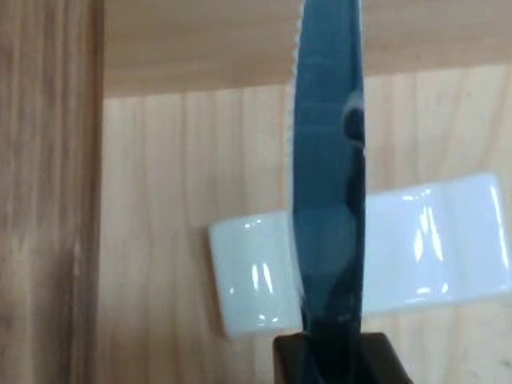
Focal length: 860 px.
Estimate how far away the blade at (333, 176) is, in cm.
17.2
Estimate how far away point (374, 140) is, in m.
0.338
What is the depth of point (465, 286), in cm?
30.8
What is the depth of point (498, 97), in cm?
33.1
